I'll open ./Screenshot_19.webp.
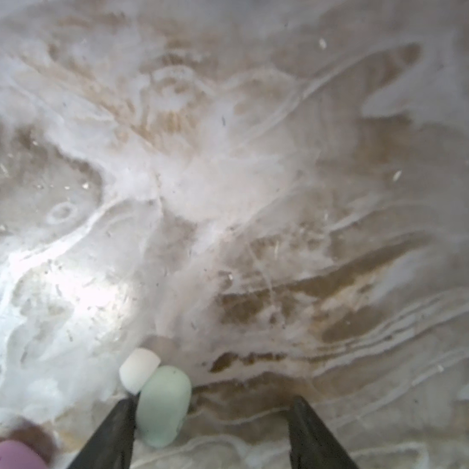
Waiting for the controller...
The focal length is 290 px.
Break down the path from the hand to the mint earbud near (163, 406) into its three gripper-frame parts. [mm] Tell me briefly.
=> Head 16 mm left, 8 mm up and 3 mm back.
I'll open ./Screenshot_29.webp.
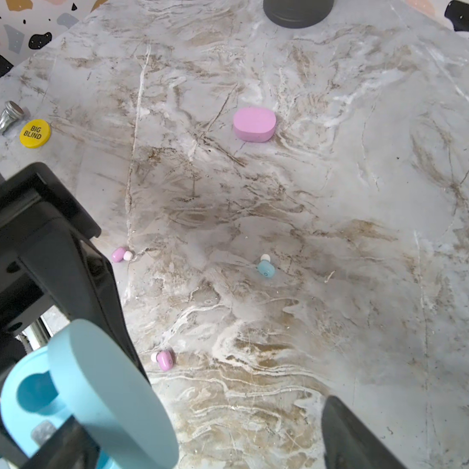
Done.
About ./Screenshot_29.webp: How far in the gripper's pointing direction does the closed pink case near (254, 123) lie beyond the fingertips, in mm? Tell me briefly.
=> Roughly 365 mm ahead of the tips.
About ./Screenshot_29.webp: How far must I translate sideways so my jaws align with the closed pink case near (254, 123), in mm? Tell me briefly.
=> Roughly 54 mm right.
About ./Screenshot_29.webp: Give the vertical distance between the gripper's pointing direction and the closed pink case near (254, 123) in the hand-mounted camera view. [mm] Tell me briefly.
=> About 58 mm up.
